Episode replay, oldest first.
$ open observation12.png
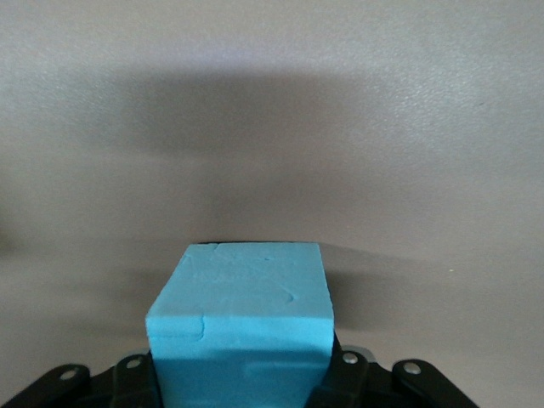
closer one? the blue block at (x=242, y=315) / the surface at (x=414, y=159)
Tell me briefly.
Looks like the blue block at (x=242, y=315).
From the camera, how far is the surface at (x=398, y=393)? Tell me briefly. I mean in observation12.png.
That's 10.1 cm.
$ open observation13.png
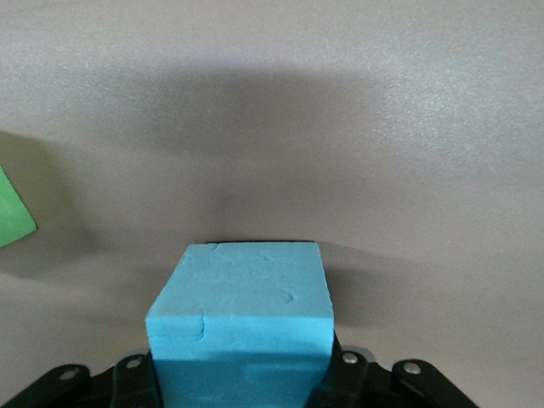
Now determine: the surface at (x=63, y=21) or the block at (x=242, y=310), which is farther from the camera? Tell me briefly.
Farther: the surface at (x=63, y=21)
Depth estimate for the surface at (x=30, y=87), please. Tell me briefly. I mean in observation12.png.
Around 14.9 cm.
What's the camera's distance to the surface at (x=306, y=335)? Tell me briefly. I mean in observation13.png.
I'd say 10.5 cm.
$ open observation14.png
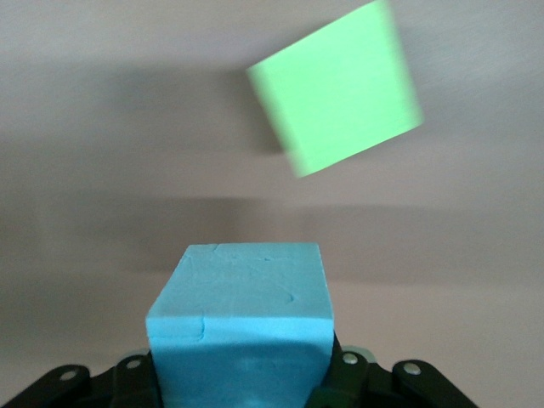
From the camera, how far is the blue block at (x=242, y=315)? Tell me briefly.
It's roughly 10.6 cm from the lens.
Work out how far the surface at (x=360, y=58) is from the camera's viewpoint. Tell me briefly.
Its depth is about 14.9 cm.
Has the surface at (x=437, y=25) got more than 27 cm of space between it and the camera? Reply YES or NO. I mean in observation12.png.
NO
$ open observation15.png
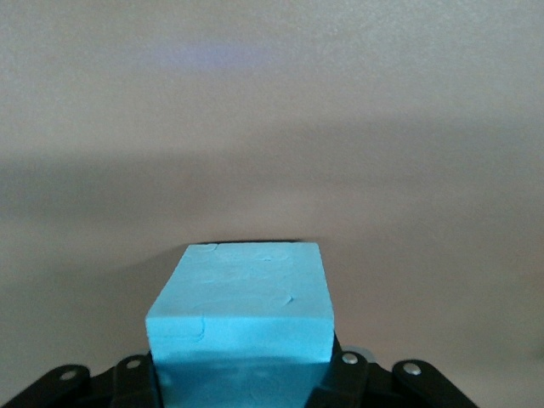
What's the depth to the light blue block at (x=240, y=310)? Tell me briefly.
That's 10.7 cm.
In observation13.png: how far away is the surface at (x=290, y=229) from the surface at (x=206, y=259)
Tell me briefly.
They're about 4.3 cm apart.
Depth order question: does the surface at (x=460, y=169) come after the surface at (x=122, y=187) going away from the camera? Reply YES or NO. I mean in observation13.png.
NO
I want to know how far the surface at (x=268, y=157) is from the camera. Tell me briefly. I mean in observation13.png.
I'd estimate 15.1 cm.
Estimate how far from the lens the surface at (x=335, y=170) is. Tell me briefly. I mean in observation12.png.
Approximately 14.5 cm.
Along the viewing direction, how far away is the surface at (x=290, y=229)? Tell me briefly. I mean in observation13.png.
The camera is 16.0 cm from the surface at (x=290, y=229).
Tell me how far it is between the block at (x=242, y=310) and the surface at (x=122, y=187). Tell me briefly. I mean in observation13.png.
roughly 9.9 cm
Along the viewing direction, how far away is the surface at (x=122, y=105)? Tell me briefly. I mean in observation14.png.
Close to 21.9 cm.
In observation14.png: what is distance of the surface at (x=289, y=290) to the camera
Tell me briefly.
12.0 cm, roughly.
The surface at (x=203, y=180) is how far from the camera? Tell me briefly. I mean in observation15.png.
Estimated at 15.6 cm.
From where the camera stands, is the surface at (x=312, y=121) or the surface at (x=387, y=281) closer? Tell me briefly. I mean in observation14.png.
That's the surface at (x=312, y=121).
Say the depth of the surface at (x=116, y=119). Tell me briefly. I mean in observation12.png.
Its depth is about 14.9 cm.
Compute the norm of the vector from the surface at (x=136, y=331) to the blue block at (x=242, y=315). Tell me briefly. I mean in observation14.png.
They're about 23.1 cm apart.
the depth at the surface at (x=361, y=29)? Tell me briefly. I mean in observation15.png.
The depth is 13.8 cm.
